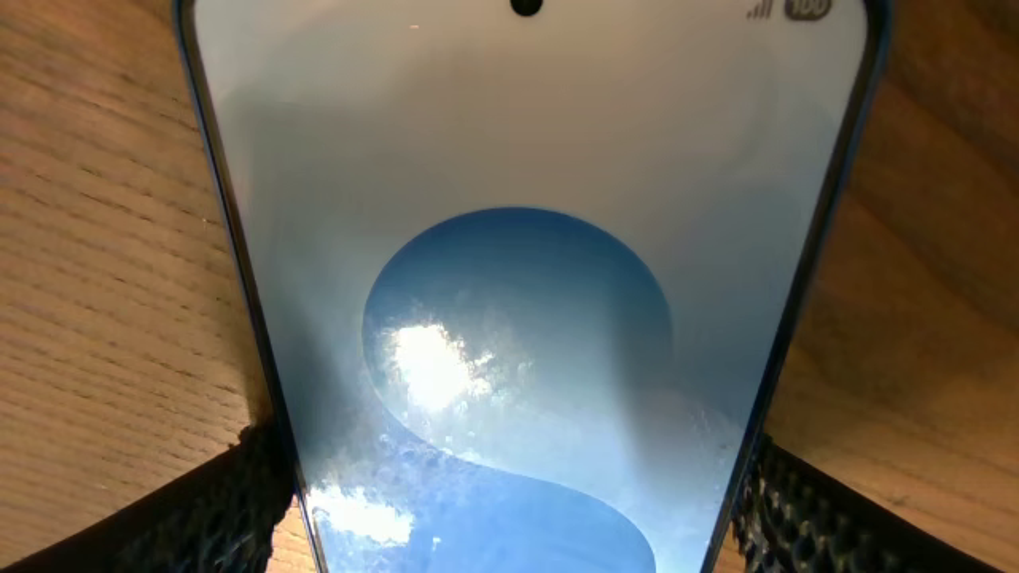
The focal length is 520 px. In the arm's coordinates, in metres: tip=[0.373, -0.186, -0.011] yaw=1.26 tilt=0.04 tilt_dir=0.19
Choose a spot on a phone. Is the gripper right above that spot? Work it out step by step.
Phone: at (529, 175)
Where the gripper would land: (508, 470)
Offset right in the picture: about 0.002 m
Offset up in the picture: about 0.056 m
Picture right, in the arm's axes = (cos(yaw), sin(yaw)) = (cos(1.26), sin(1.26)) = (0.306, 0.952)
Picture up, in the arm's axes = (-sin(yaw), cos(yaw)) = (-0.952, 0.306)
Move = offset right * picture right + offset up * picture up = 0.002 * (0.306, 0.952) + 0.056 * (-0.952, 0.306) = (-0.053, 0.019) m
New position = tip + move = (0.373, -0.186) + (-0.053, 0.019) = (0.320, -0.167) m
Distance to move = sqrt((-0.053)^2 + 0.019^2) = 0.056 m
Lined up (within 0.02 m)? 0.056 >= 0.02, so no
